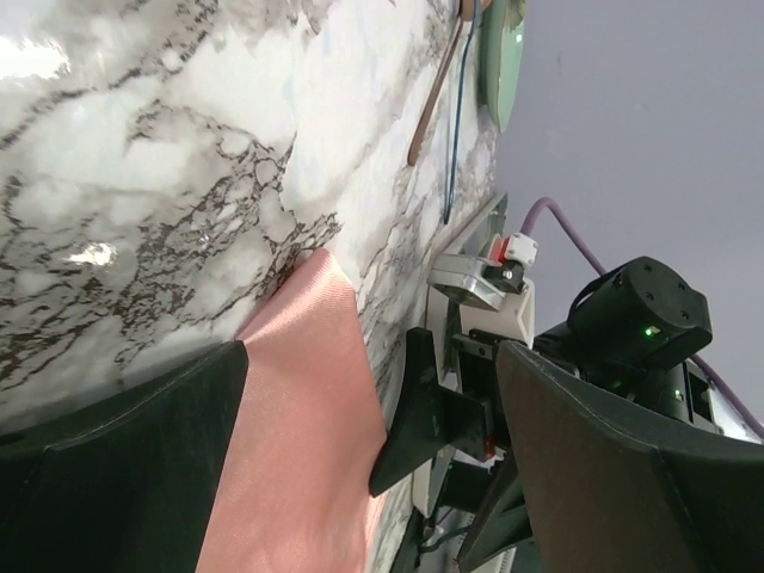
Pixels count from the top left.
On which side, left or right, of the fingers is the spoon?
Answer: Right
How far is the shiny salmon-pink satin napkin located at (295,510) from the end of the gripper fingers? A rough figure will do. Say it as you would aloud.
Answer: One hundred eight millimetres
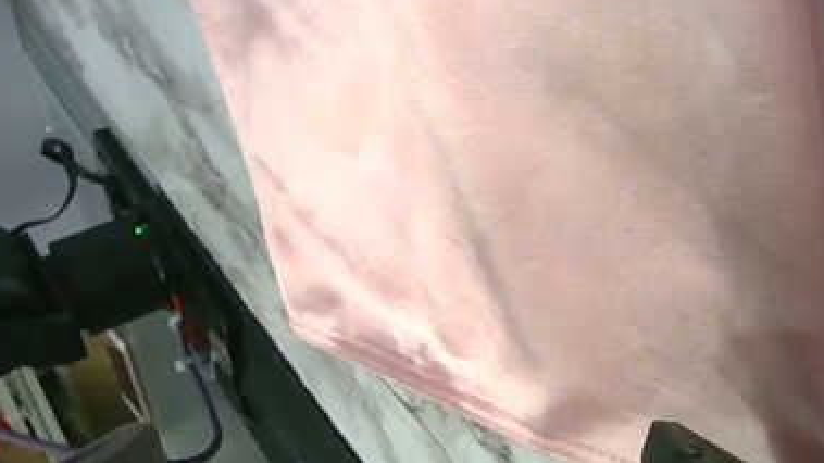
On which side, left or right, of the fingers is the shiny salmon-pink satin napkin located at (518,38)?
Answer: Right
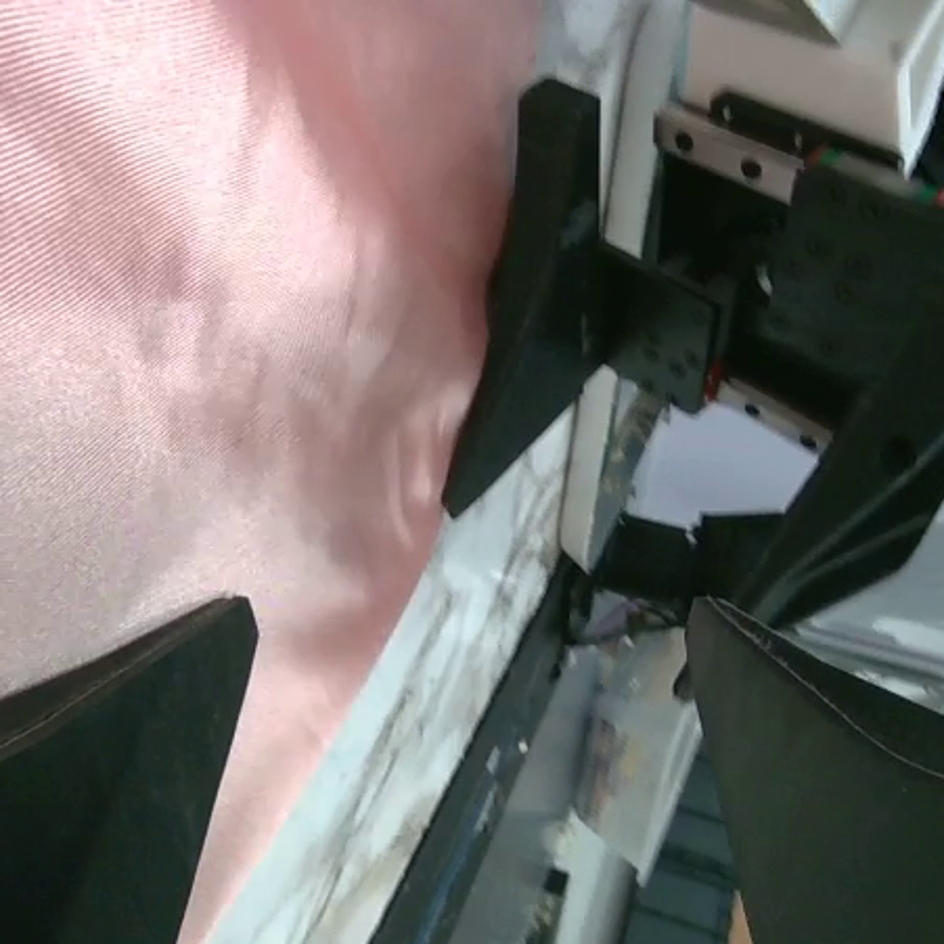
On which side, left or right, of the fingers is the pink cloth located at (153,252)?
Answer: Left
